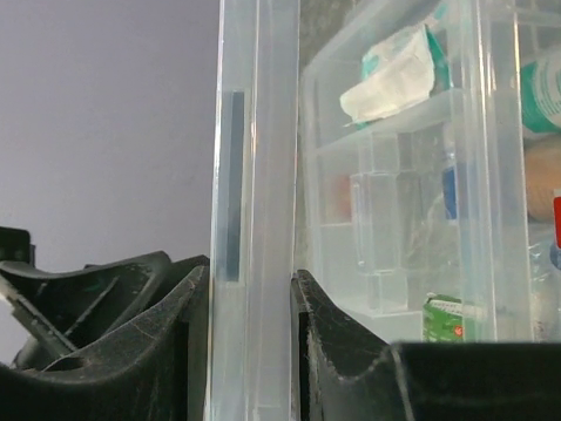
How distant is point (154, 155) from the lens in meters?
0.728

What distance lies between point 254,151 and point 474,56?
0.081 meters

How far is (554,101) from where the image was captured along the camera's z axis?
218 millimetres

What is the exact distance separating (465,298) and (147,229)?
0.619m

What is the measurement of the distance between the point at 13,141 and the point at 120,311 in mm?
509

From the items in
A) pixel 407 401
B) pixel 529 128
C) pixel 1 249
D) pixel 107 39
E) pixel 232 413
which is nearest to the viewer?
pixel 407 401

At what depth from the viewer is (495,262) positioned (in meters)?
0.146

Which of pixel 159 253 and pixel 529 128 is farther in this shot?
pixel 159 253

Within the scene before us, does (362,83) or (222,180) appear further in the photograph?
(362,83)

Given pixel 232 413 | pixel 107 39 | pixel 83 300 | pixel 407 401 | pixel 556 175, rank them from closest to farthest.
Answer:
pixel 407 401, pixel 232 413, pixel 556 175, pixel 83 300, pixel 107 39

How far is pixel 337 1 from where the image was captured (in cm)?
54.0

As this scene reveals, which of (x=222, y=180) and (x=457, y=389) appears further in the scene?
(x=222, y=180)

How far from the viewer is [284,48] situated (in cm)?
13.8

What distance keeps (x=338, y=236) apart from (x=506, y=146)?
131 mm

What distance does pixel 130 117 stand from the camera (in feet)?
2.367

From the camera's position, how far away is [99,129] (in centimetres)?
70.7

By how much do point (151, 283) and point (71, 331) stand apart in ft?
0.196

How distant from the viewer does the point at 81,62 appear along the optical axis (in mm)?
707

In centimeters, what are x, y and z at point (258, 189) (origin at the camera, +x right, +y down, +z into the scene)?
(-0.6, -0.6, 13.3)

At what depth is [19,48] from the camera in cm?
68.3

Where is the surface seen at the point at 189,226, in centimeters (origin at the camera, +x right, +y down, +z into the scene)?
(-14.5, 2.7, 73.5)

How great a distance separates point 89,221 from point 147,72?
0.252m

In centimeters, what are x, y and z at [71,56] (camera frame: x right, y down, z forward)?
(-32.1, -23.5, 70.3)
